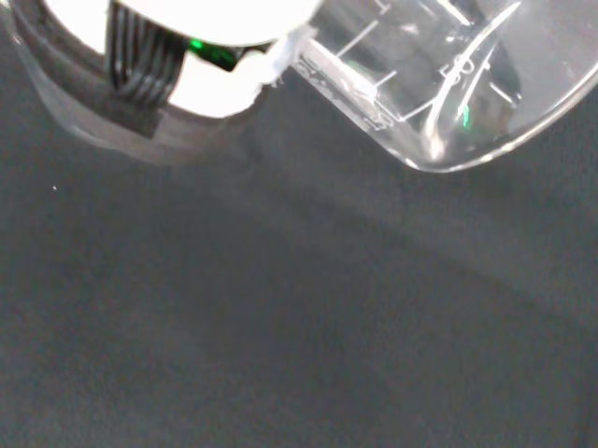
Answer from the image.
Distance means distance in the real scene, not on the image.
Question: dist the spot at (137, 164) to the spot at (313, 295)? Use a full sentence.
Answer: The spot at (313, 295) lies at a distance from the spot at (137, 164) of about 0.095 m.

Question: When you look at this picture and think about how far things are from the camera, which would you say is nearer, the spot at (542, 253) or the spot at (242, 373)? Use a full sentence.
Answer: From the camera's viewpoint, the closer of the spot at (542, 253) and the spot at (242, 373) is the spot at (242, 373).

Question: Give me the range from the camera to the spot at (137, 164). Use a full sentence.
Answer: The camera is separated from the spot at (137, 164) by 0.245 m.

Question: How big is the depth gap between the spot at (546, 144) and the spot at (313, 295)? Use a full sentence.
Answer: Measured from the camera, the spot at (546, 144) sits behind the spot at (313, 295) by 0.046 m.

